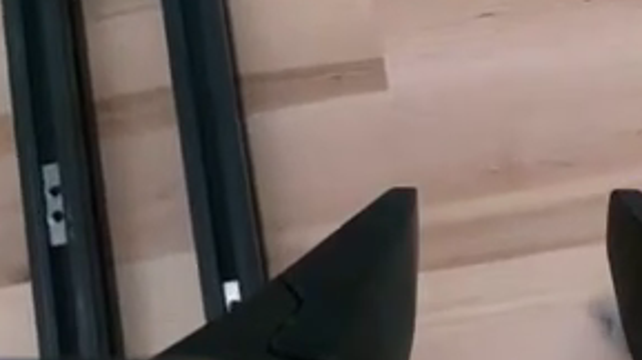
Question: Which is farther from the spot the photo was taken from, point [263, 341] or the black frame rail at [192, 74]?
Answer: the black frame rail at [192, 74]

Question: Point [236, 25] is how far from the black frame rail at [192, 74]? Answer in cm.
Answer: 3.2cm

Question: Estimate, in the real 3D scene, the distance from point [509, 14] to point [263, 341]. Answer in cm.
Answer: 23.0cm

